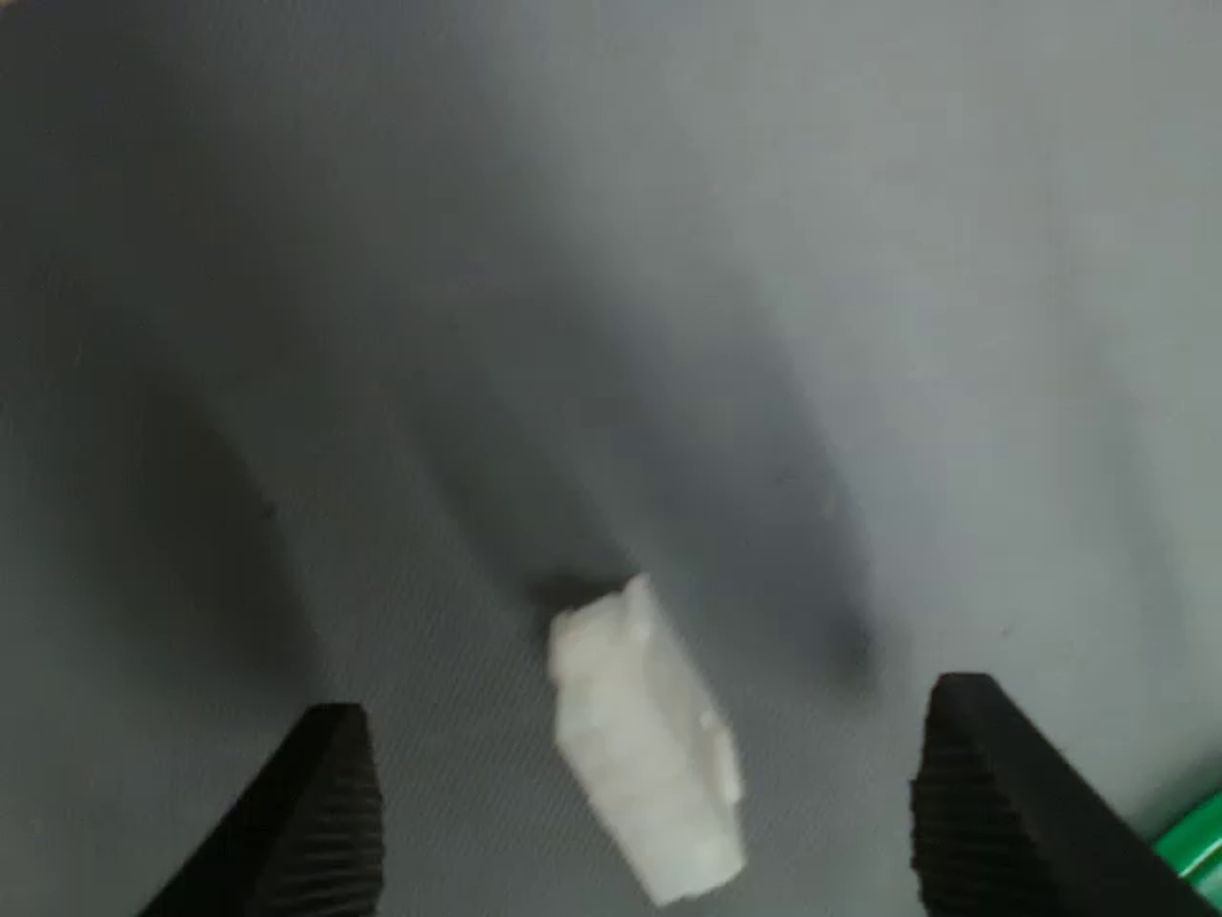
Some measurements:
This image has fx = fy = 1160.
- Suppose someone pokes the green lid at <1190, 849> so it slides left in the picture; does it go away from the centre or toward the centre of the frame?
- Toward the centre.
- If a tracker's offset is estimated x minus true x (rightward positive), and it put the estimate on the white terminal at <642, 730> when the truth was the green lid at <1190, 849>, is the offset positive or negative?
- Negative.
